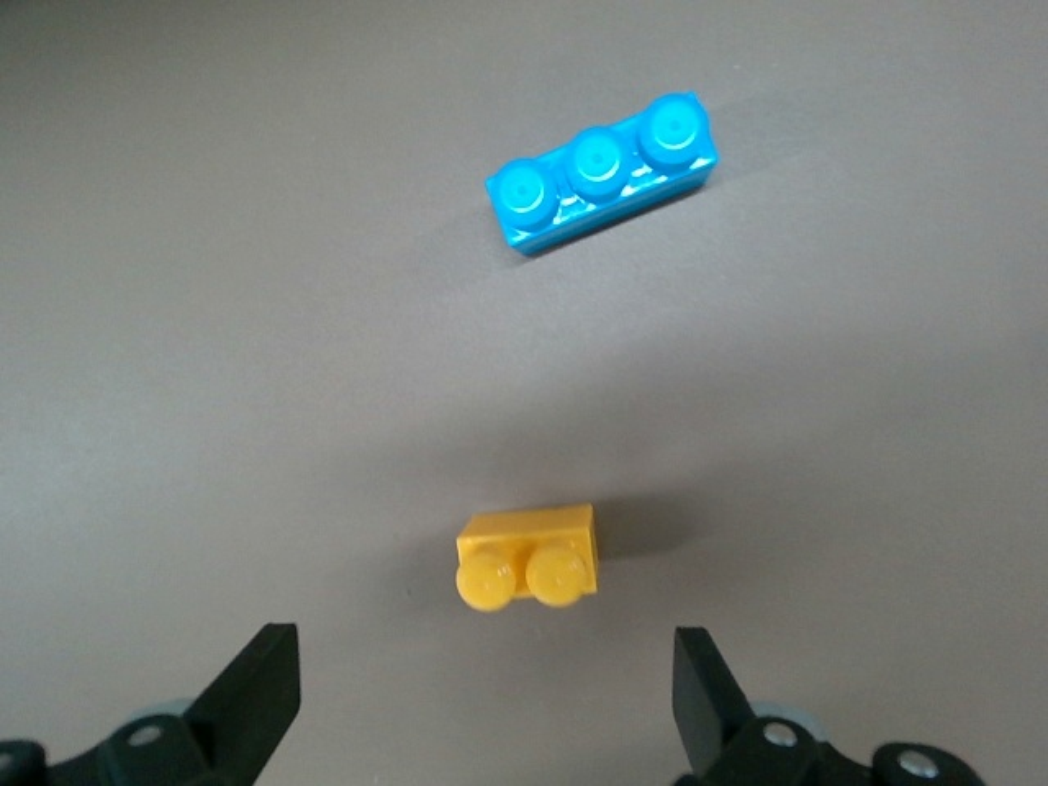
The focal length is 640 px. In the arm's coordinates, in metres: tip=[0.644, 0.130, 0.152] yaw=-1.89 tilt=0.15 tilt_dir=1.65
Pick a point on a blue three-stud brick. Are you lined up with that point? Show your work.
Blue three-stud brick: pixel (624, 167)
Spot straight below the gripper: (552, 477)
Offset right in the image ≈ 0.035 m
Offset up in the image ≈ 0.140 m
Image right, in the arm's axes = (cos(yaw), sin(yaw)) = (cos(-1.89), sin(-1.89)) = (-0.314, -0.949)
Image up, in the arm's axes = (-sin(yaw), cos(yaw)) = (0.949, -0.314)
Move = offset right * image right + offset up * image up = 0.035 * (-0.314, -0.949) + 0.140 * (0.949, -0.314) = (0.122, -0.077) m
Goal = tip + move = (0.644, 0.130) + (0.122, -0.077) = (0.766, 0.053) m
Distance to move = sqrt(0.122^2 + (-0.077)^2) = 0.144 m
Lined up (within 0.02 m)? 0.144 >= 0.02, so no
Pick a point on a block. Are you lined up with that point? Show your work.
Block: pixel (536, 555)
Spot straight below the gripper: (552, 477)
Offset right in the image ≈ -0.003 m
Offset up in the image ≈ -0.022 m
Image right, in the arm's axes = (cos(yaw), sin(yaw)) = (cos(-1.89), sin(-1.89)) = (-0.314, -0.949)
Image up, in the arm's axes = (-sin(yaw), cos(yaw)) = (0.949, -0.314)
Move = offset right * image right + offset up * image up = -0.003 * (-0.314, -0.949) + (-0.022) * (0.949, -0.314) = (-0.020, 0.010) m
Goal = tip + move = (0.644, 0.130) + (-0.020, 0.010) = (0.624, 0.140) m
Distance to move = sqrt((-0.020)^2 + 0.010^2) = 0.022 m
Lined up (within 0.02 m)? 0.022 >= 0.02, so no
